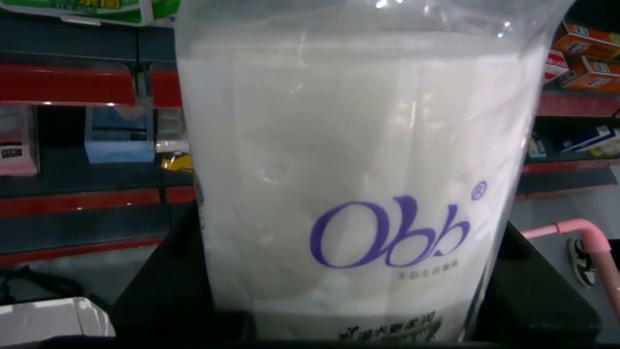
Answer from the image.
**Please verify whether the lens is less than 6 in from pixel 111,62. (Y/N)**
N

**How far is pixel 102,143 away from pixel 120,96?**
distance from pixel 102,143 to pixel 120,96 is roughly 14.5 in

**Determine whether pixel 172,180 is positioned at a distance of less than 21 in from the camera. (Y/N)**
N

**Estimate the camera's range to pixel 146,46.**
Looking through the camera, pixel 146,46 is about 12.1 in away.

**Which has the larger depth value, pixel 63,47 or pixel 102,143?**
Out of pixel 63,47 and pixel 102,143, the one further from the camera is pixel 102,143.

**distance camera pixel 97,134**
In camera coordinates, pixel 97,134 has a depth of 24.2 in.

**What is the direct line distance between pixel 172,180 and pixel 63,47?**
distance from pixel 172,180 to pixel 63,47 is roughly 16.9 in

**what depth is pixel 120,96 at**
The distance from the camera to pixel 120,96 is 12.3 in.

